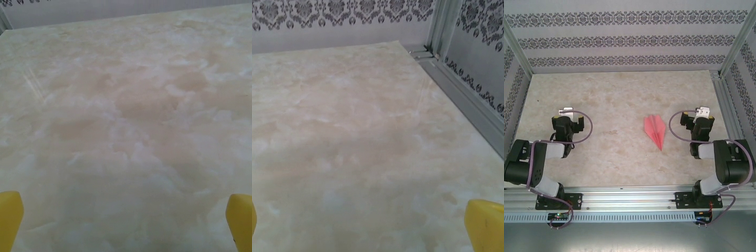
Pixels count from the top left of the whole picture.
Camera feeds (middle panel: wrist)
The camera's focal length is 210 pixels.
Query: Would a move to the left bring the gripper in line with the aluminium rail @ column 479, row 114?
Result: No
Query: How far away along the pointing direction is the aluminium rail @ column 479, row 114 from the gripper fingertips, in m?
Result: 0.202 m
